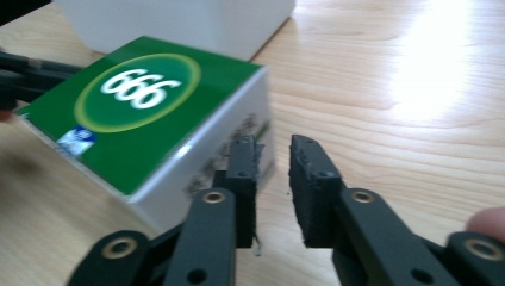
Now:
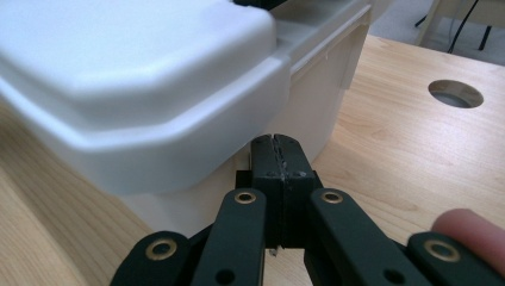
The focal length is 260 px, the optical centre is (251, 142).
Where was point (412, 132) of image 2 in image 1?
[355, 0]
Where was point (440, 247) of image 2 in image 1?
on the gripper
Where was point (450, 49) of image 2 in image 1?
out of view
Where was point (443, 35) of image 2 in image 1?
out of view
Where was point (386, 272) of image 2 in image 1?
on the gripper
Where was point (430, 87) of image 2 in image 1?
out of view
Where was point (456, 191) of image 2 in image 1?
[387, 20]
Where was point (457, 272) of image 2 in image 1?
on the gripper
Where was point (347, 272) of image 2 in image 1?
on the gripper
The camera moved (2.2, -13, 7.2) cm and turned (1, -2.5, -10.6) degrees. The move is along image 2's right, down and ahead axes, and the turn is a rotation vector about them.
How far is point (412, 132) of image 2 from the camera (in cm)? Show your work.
Same point in image 1: (355, 0)
Lens distortion: small
Without the rotation = (355, 0) rotated by (-1, 2.5, 10.6) degrees = (392, 26)
Shift in y = 26 - 132 = -106 px
Pixels from centre = 26 - 142 = -116 px
Depth = (focal length · move down - pixels from centre · move ahead) / shift = (260 · (-13) - (-116) · 7.2) / (-106) = (-3380 - (-835.2)) / (-106) = -2544.8 / (-106) = 24.0 cm
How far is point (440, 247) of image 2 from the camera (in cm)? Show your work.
Same point in image 1: it moves with the camera, so can't triangulate
Depth ≈ 5.6 cm
